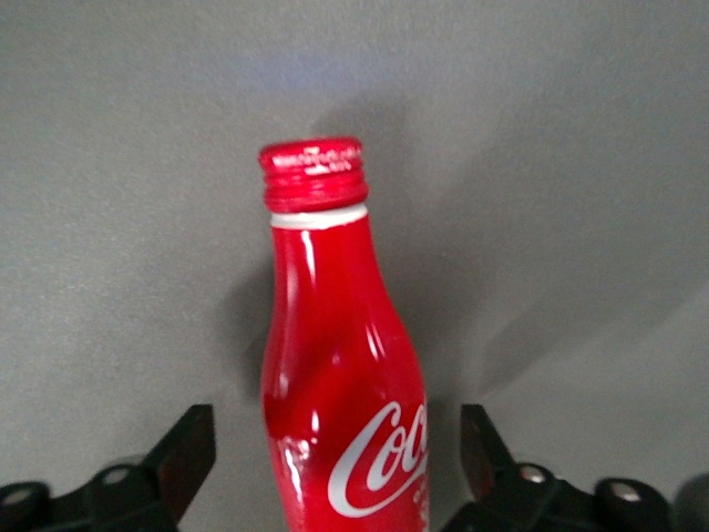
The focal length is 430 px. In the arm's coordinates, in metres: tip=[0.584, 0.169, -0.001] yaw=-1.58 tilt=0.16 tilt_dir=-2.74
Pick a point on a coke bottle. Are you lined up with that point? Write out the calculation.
Coke bottle: pixel (343, 396)
Spot straight below the gripper: (332, 413)
Error right in the image ≈ 0.004 m
Error up in the image ≈ 0.027 m
Image right, in the arm's axes = (cos(yaw), sin(yaw)) = (cos(-1.58), sin(-1.58)) = (-0.009, -1.000)
Image up, in the arm's axes = (-sin(yaw), cos(yaw)) = (1.000, -0.009)
Move = error right * image right + error up * image up = 0.004 * (-0.009, -1.000) + 0.027 * (1.000, -0.009) = (0.027, -0.004) m
Goal = tip + move = (0.584, 0.169) + (0.027, -0.004) = (0.611, 0.165) m
Distance to move = sqrt(0.027^2 + (-0.004)^2) = 0.027 m
Lined up (within 0.02 m)? 0.027 >= 0.02, so no
